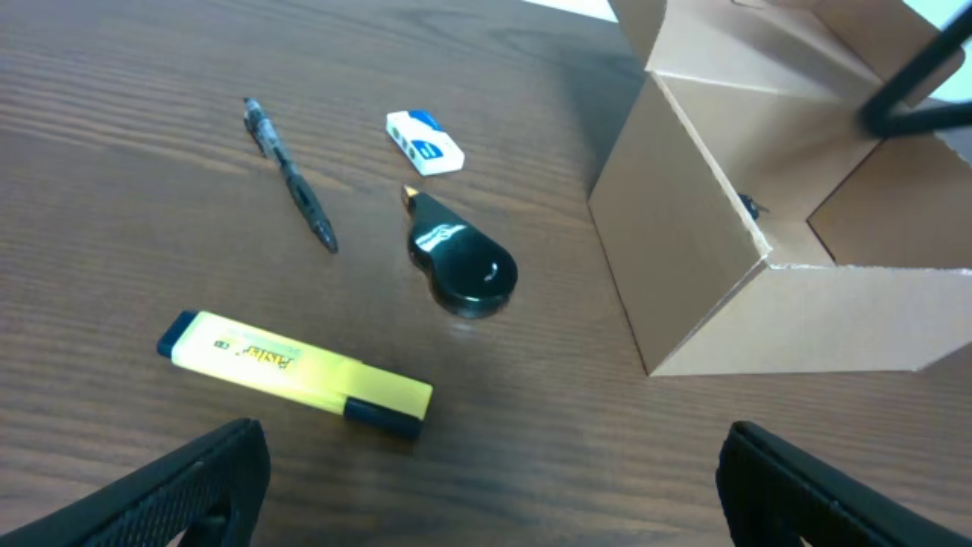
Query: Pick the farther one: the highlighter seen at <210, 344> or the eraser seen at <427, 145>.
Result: the eraser
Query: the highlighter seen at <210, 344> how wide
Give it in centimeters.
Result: 2.3 cm
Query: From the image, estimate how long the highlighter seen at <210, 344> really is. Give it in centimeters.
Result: 11.4 cm
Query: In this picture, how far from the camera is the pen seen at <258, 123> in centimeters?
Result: 30.7 cm
